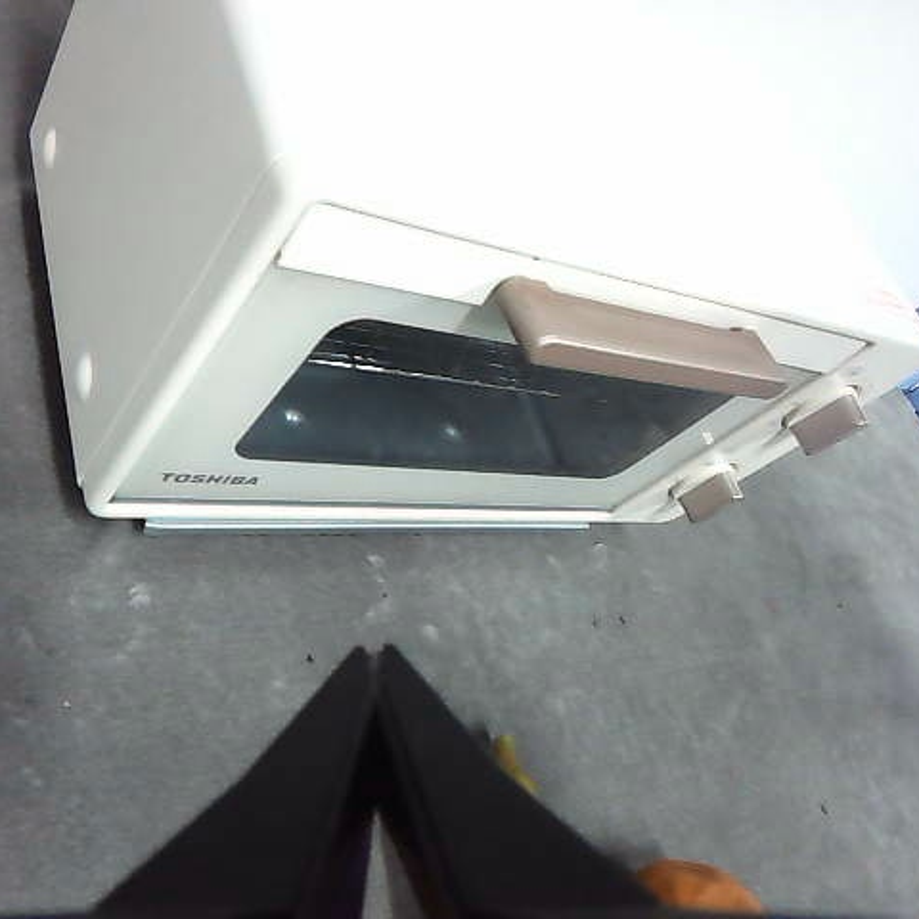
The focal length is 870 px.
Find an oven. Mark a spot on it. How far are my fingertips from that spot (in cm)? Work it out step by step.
Where the fingertips would meet: at (383, 670), depth: about 12.3 cm
Oven: at (475, 247), depth: about 24.8 cm
Ahead = object depth - fingertip depth = 24.8 - 12.3 = 12.5 cm
Right of the fingertips: about 2.7 cm
Down from the fingertips: about -9.1 cm
Total distance = sqrt(ahead^2 + right^2 + down^2) = sqrt(12.5^2 + 2.7^2 + (-9.1)^2) = 15.7 cm
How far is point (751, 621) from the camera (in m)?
0.58
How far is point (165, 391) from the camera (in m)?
0.28
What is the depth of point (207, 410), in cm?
29.2
